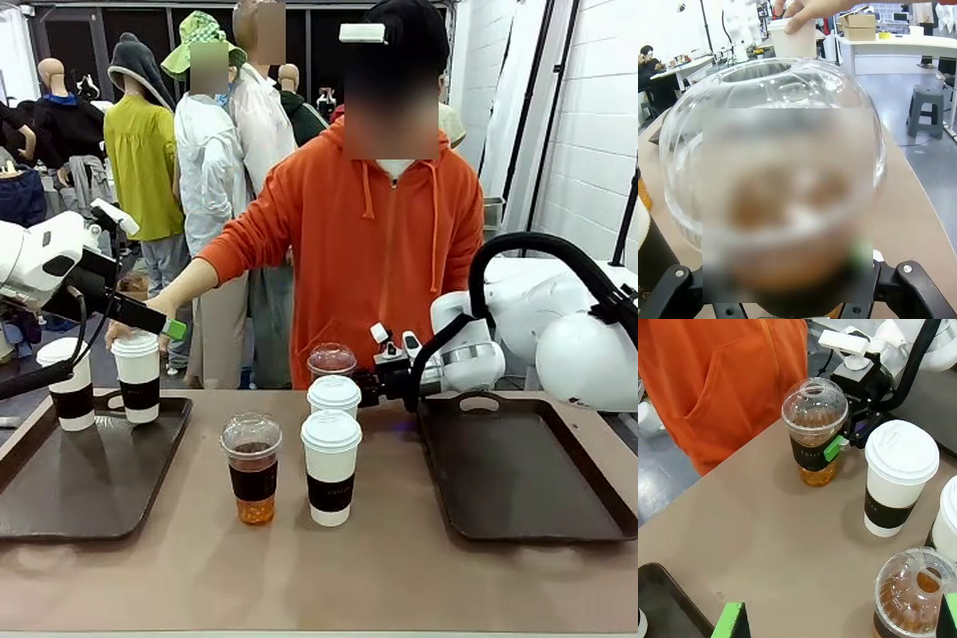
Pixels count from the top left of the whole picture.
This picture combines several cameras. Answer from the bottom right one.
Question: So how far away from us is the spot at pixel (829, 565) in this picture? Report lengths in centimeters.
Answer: ~49.9 centimeters

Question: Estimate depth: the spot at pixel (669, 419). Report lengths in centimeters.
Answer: ~65.7 centimeters

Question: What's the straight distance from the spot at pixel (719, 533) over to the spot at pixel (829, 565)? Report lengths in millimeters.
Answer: ~176 millimeters

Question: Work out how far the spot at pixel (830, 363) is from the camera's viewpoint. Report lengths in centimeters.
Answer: ~168.4 centimeters

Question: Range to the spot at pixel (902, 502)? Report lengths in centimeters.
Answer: ~43.6 centimeters

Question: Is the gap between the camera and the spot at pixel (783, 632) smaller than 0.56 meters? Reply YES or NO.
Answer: YES

